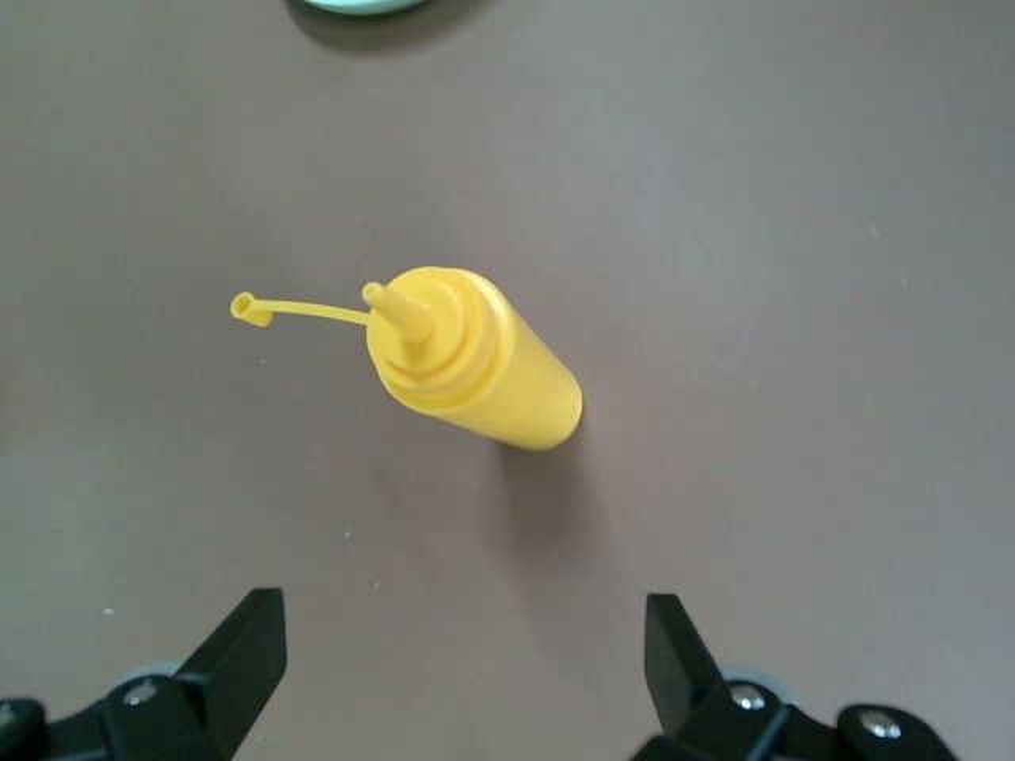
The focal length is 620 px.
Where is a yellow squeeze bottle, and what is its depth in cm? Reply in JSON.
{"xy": [452, 349], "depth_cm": 17.6}
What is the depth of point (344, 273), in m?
0.373
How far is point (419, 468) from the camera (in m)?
0.333
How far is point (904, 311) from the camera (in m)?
0.280
